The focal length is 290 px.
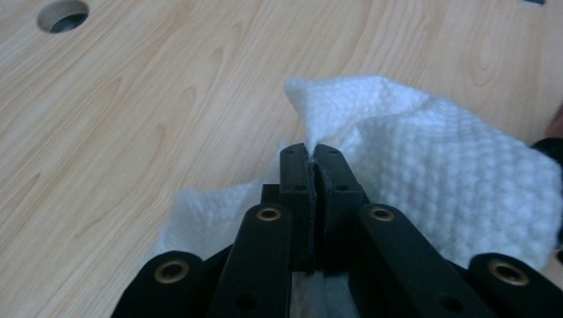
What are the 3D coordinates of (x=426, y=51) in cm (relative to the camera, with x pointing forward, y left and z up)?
(26.3, -13.3, 10.0)

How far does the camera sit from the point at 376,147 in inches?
4.65

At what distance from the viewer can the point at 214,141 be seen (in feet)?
0.737

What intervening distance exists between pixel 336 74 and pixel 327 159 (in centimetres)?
17.7

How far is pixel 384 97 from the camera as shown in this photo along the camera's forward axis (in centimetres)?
13.7

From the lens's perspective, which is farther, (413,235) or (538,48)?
(538,48)

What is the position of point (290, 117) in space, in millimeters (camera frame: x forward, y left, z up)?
(234, -7, 34)

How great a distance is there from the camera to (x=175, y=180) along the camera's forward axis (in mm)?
211

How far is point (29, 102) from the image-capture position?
0.792 ft

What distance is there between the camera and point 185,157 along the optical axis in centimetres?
21.9

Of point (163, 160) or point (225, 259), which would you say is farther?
point (163, 160)

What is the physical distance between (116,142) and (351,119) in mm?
186

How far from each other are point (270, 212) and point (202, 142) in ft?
0.539

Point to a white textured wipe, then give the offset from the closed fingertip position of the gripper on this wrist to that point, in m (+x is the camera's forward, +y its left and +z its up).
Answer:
[425, 159], offset (-0.014, -0.040, 0.007)

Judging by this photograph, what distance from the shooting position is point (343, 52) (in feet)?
0.863

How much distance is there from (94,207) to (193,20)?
7.61 inches

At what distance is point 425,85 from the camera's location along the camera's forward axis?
246 millimetres

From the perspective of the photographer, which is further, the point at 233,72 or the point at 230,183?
the point at 233,72
